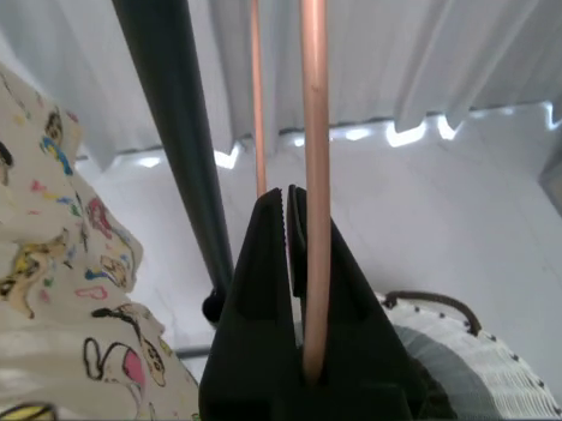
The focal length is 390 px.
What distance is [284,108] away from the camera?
4.066ft

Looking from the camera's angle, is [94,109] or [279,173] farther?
[279,173]

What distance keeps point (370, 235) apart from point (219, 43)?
0.694 metres

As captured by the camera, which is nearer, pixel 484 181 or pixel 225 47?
pixel 225 47

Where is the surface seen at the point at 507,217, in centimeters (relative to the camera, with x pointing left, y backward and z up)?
(-70.0, -124.9, -2.2)

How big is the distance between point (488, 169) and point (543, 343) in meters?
0.557

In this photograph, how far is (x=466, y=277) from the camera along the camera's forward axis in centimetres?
115.4

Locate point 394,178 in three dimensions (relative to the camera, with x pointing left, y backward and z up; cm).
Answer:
(-36.9, -129.9, 10.6)

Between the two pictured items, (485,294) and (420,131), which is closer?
(485,294)

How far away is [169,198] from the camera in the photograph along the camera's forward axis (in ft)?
4.003

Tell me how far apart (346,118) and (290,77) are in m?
0.307

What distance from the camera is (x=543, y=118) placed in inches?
56.79

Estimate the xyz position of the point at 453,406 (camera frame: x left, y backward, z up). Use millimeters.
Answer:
(-350, -812, -399)

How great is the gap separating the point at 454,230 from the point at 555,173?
15.24 inches

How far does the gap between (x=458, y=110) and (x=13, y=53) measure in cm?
134.1

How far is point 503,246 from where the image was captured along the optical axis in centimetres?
120.2

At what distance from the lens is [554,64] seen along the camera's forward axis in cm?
134.6

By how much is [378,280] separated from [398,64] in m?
0.645

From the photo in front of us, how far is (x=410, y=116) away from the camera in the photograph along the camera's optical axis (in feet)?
4.382

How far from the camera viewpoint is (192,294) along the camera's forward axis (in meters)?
1.083

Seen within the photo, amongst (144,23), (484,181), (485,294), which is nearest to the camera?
(144,23)

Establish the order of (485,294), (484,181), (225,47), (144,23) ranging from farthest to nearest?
(484,181), (485,294), (225,47), (144,23)

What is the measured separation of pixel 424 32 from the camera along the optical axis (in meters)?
1.092
